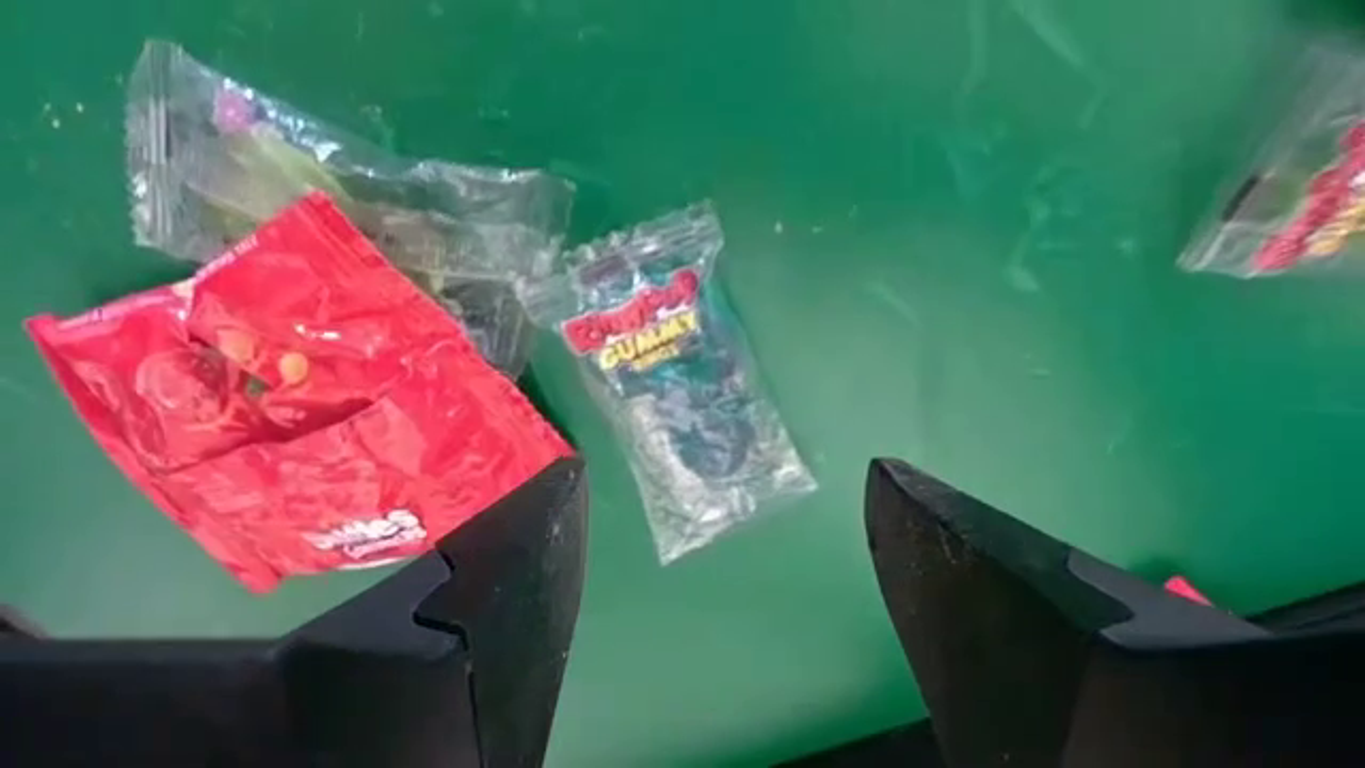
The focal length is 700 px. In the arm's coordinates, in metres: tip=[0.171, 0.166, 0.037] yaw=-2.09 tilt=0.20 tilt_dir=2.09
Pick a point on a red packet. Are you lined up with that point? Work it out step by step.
Red packet: pixel (280, 417)
Where the gripper would land: (748, 377)
Error right in the image ≈ -0.088 m
Error up in the image ≈ -0.001 m
Image right, in the arm's axes = (cos(yaw), sin(yaw)) = (cos(-2.09), sin(-2.09)) = (-0.496, -0.868)
Image up, in the arm's axes = (-sin(yaw), cos(yaw)) = (0.868, -0.496)
Move = error right × image right + error up × image up = -0.088 × (-0.496, -0.868) + (-0.001) × (0.868, -0.496) = (0.043, 0.077) m
New position = tip + move = (0.171, 0.166) + (0.043, 0.077) = (0.214, 0.243) m
Distance to move = √(0.043² + 0.077²) = 0.088 m
Lined up (within 0.02 m)? 0.088 ≥ 0.02, so no
